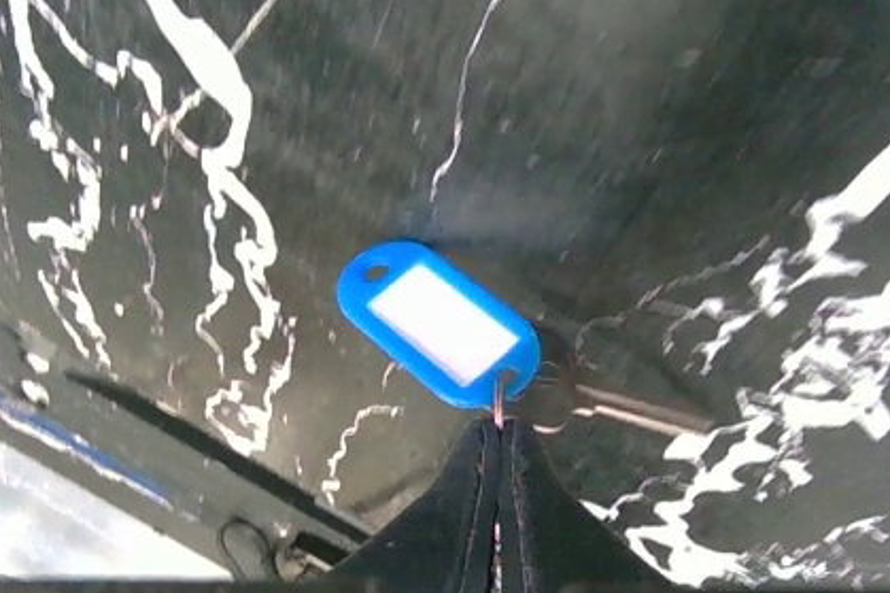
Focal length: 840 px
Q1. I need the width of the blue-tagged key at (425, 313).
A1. For the blue-tagged key at (425, 313), the width is 2.2 centimeters.

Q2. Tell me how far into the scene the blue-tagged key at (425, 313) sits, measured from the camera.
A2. Looking through the camera, the blue-tagged key at (425, 313) is about 16.4 centimeters away.

